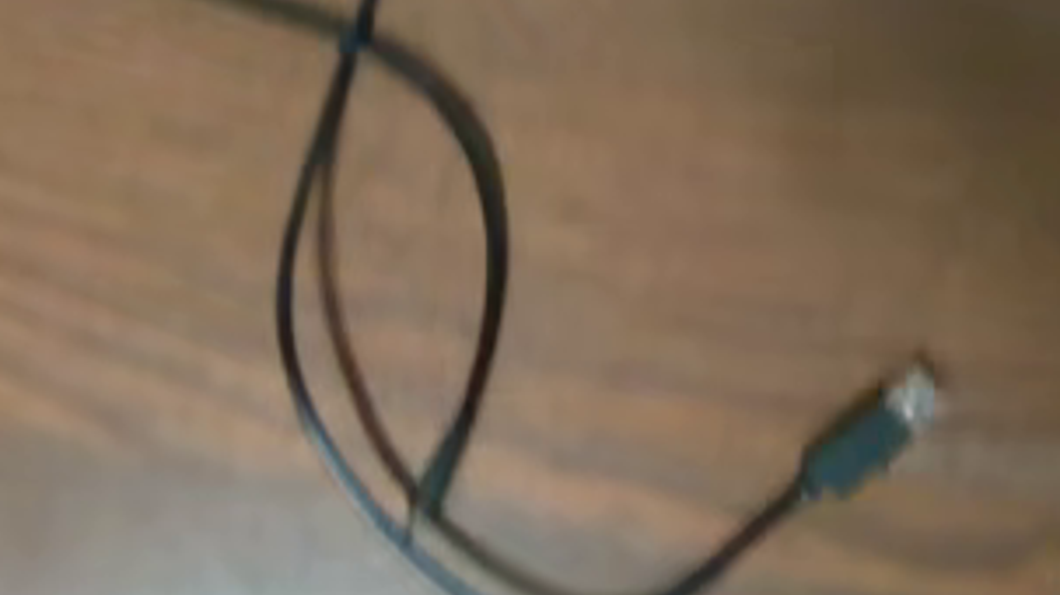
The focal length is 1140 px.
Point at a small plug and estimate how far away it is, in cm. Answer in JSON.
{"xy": [879, 428], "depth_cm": 30.1}
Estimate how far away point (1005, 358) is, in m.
0.302
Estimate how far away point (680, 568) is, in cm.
30.4
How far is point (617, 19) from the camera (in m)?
0.331
